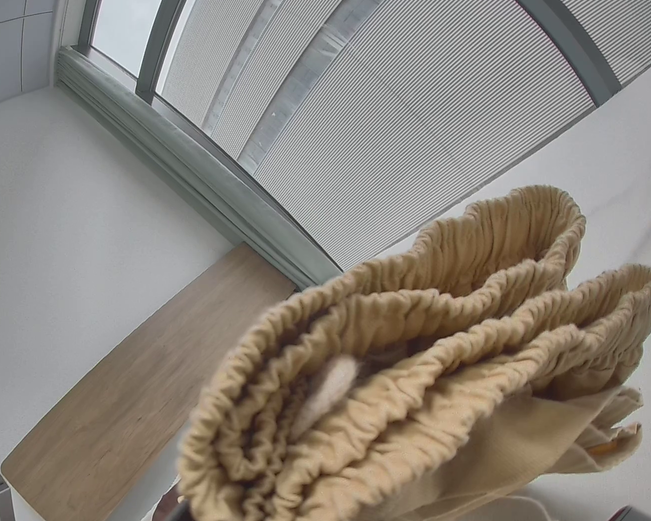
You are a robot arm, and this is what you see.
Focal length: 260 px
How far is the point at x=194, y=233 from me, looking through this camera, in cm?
127.6

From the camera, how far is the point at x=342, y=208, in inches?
48.0

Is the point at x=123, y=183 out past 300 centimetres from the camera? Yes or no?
no

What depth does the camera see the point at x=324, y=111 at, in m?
1.050

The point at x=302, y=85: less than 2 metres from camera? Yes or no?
yes

